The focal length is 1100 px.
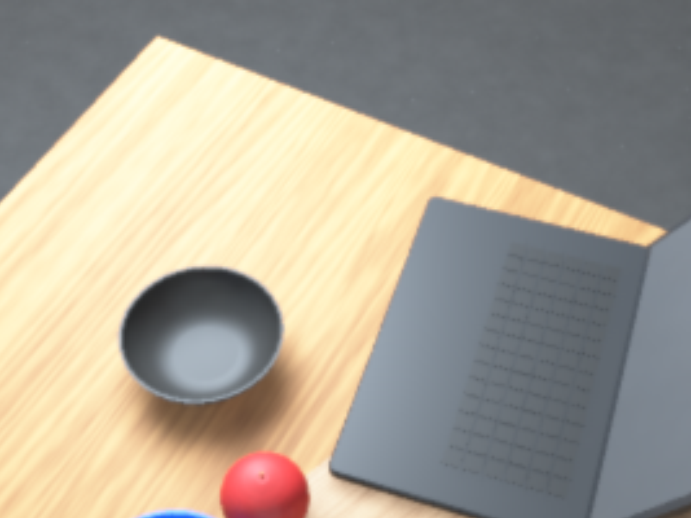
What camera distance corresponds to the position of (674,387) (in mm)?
922

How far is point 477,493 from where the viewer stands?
3.117ft

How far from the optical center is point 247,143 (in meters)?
1.23

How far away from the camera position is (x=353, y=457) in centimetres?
97.2

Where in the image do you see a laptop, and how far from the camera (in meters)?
(583, 363), 1.031 meters

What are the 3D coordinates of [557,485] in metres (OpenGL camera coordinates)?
(0.184, -0.198, -0.953)

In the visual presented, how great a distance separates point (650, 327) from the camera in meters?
1.02

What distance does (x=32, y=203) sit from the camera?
3.866ft

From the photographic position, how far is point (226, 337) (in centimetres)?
106.4

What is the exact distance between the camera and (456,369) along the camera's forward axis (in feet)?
3.38
